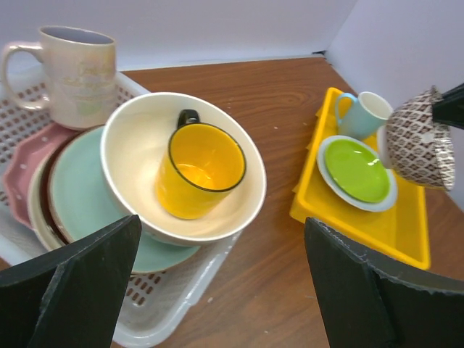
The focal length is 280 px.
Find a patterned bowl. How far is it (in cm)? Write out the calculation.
Position in the image: (419, 145)
Endpoints: (410, 99), (426, 185)
Apparent size = sqrt((426 - 410)^2 + (185 - 99)^2) = 87 px
Real size: about 9.4 cm
Distance = focal length * real size / apparent size = 280 * 9.4 / 87 = 30.3 cm
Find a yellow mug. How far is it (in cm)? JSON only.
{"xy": [204, 163], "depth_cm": 36.6}
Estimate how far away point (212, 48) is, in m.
0.691
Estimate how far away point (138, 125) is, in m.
0.321
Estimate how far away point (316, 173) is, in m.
0.572
